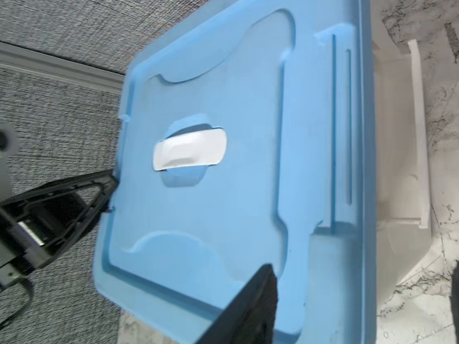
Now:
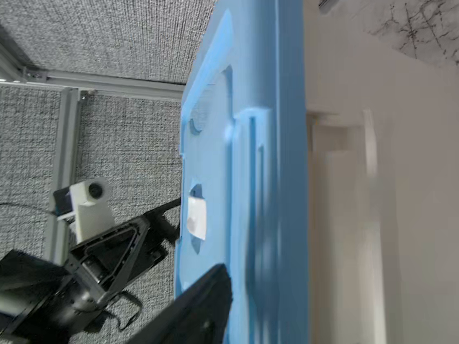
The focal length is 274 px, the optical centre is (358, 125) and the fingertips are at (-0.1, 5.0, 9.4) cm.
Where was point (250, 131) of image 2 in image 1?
[332, 44]
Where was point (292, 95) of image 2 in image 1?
[367, 23]
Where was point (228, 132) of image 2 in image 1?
[285, 55]
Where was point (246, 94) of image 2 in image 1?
[338, 15]
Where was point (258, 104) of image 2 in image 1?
[349, 22]
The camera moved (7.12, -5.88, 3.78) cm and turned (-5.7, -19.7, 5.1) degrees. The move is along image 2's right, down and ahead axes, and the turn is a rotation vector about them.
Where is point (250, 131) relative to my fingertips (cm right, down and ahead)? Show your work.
In image 1: (332, 44)
Lens distortion: small
Corrected for the turn = (332, 44) rotated by (5.7, 19.7, -5.1) degrees = (419, 9)
Shift in x = 419 - 250 = 169 px
Pixels from centre = 419 - 358 = 61 px
Depth = (focal length * move right - pixels from centre * move ahead) / shift = (274 * 7.12 - 61 * 3.78) / 169 = (1950.88 - 230.58) / 169 = 1720.3 / 169 = 10.2 cm
Right of the camera = (x - centre x) * depth / focal length = (250 - 358) * 10.2 / 274 = -4.0 cm
Down from the camera = (y - centre y) * depth / focal length = (131 - 125) * 10.2 / 274 = 0.2 cm
Offset = (right, down, depth) - fingertips = (-4.0, 0.2, 10.2) - (-0.1, 5.0, 9.4) = (-3.9, -4.8, 0.8) cm
Between the fingers? no
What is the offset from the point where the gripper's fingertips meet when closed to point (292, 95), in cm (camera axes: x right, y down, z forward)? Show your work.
In image 1: (367, 23)
Lens distortion: small
Corrected for the turn = (367, 23) rotated by (5.7, 19.7, -5.1) degrees = (457, -23)
Shift in x = 457 - 292 = 165 px
Pixels from centre = 457 - 358 = 99 px
Depth = (focal length * move right - pixels from centre * move ahead) / shift = (274 * 7.12 - 99 * 3.78) / 165 = (1950.88 - 374.22) / 165 = 1576.66 / 165 = 9.6 cm
Right of the camera = (x - centre x) * depth / focal length = (292 - 358) * 9.6 / 274 = -2.3 cm
Down from the camera = (y - centre y) * depth / focal length = (95 - 125) * 9.6 / 274 = -1.1 cm
Offset = (right, down, depth) - fingertips = (-2.3, -1.1, 9.6) - (-0.1, 5.0, 9.4) = (-2.2, -6.1, 0.2) cm
Between the fingers? no
